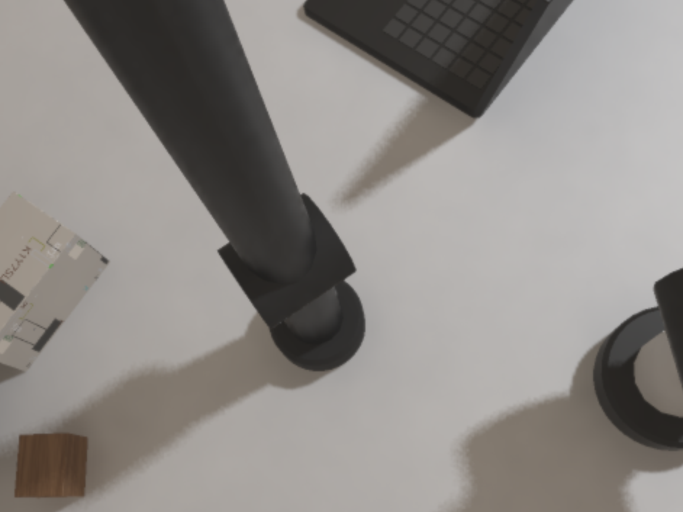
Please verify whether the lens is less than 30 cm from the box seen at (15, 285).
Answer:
no
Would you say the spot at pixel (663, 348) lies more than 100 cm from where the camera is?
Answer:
no
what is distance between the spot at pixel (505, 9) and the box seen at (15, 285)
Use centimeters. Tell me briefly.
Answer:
I get 50.3 cm.
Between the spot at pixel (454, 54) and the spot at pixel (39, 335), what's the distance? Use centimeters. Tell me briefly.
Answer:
approx 45.4 cm
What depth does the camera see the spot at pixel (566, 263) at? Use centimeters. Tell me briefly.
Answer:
Somewhere near 64.6 cm.
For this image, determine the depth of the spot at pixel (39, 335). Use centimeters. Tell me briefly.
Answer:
Approximately 64.5 cm.
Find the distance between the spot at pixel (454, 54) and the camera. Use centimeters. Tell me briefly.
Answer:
Roughly 70.7 cm from the viewpoint.
